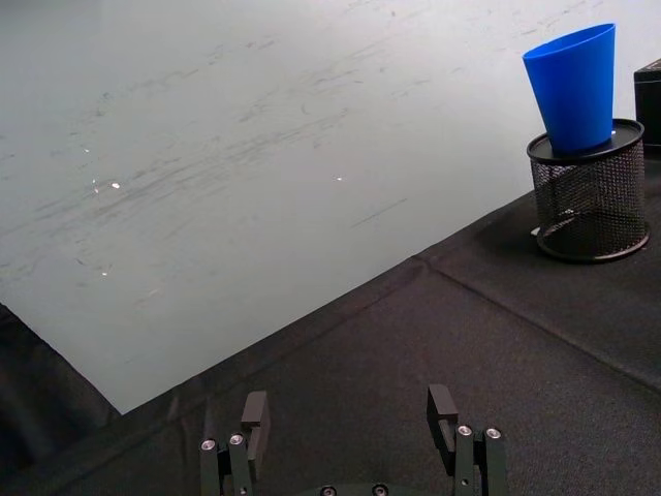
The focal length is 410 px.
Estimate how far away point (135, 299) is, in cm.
65.8
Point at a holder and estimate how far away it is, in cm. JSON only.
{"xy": [589, 195], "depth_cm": 32.7}
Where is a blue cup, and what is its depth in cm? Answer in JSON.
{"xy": [573, 87], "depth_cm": 30.2}
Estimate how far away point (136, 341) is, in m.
0.68
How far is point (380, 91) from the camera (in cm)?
67.4
